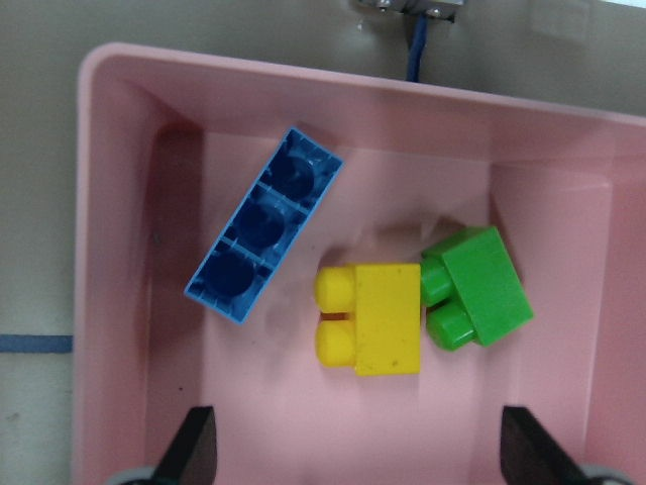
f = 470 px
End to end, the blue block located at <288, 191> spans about 109 millimetres.
